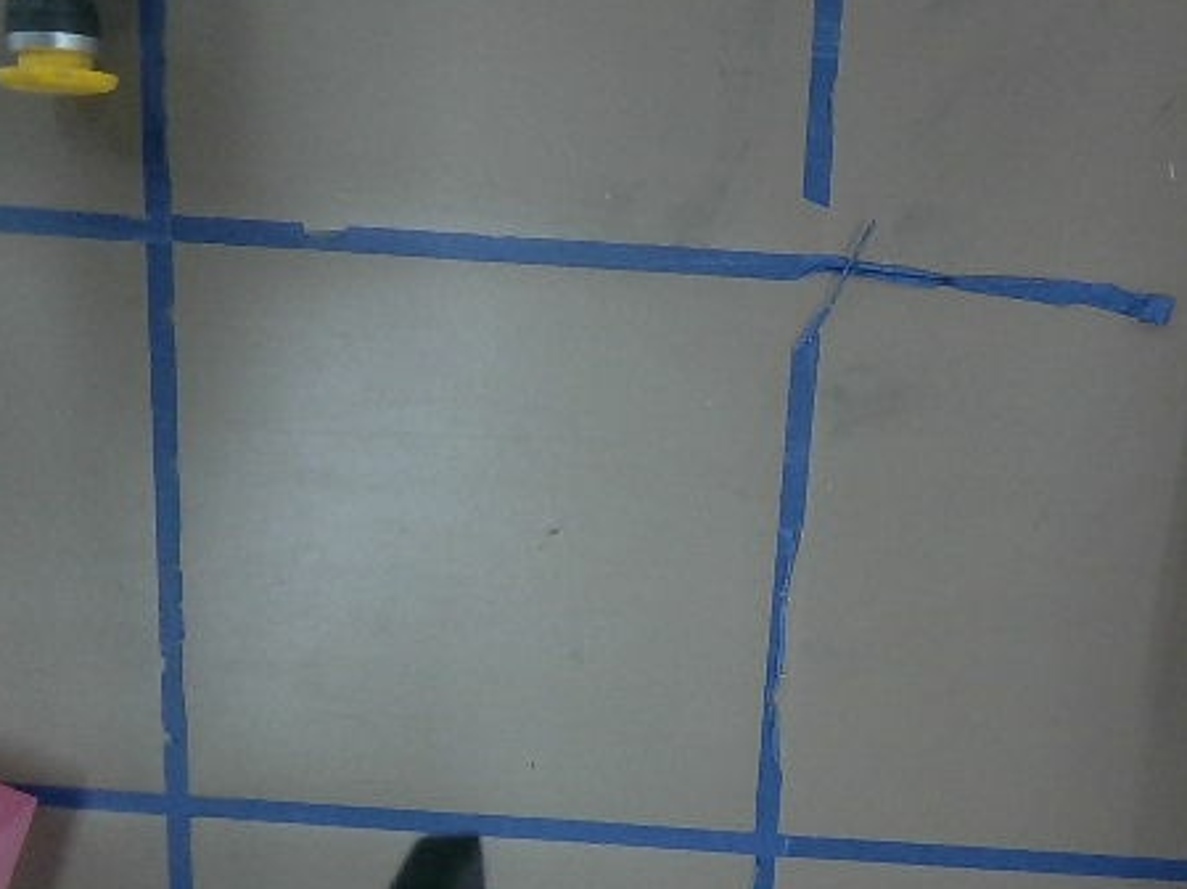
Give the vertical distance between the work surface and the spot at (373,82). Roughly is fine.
It's 0 cm up.
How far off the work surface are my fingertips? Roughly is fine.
I'd estimate 31 cm.
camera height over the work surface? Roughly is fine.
The camera is at 45 cm.
